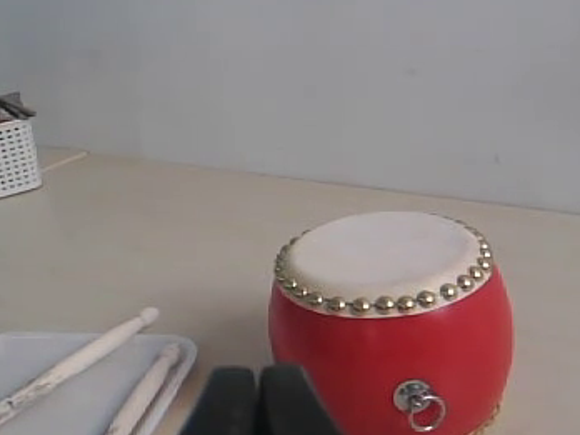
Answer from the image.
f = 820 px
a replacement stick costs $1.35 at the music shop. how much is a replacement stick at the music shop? $1.35
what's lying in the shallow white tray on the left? two pale drumsticks
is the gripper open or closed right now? it looks closed
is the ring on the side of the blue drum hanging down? the drum is red, not blue
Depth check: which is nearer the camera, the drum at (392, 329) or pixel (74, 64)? The drum at (392, 329).
